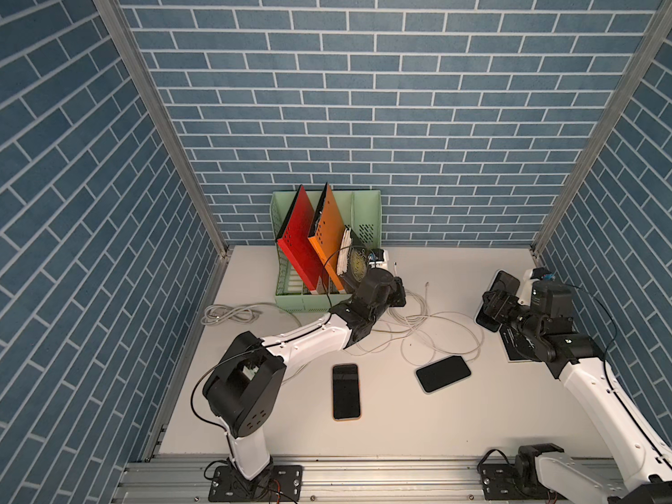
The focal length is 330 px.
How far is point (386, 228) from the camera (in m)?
1.208
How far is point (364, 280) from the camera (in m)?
0.664
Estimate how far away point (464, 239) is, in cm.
124.4
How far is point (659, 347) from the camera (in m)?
0.757
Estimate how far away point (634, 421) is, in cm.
45.1
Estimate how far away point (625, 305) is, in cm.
85.6
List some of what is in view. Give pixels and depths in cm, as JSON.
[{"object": "phone with orange case", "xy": [345, 377], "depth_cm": 89.1}]
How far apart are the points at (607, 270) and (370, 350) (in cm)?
69.9
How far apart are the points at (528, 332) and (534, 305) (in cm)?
6.2
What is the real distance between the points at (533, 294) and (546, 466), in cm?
33.4
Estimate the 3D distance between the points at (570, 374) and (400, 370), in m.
0.474
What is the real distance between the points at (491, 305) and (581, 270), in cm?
49.4
